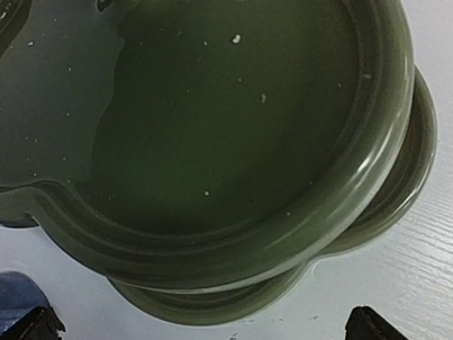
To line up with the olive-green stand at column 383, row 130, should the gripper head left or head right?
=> Right.
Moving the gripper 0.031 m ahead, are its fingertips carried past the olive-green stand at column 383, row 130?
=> Yes.
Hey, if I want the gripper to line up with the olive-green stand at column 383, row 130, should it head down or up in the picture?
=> Up.
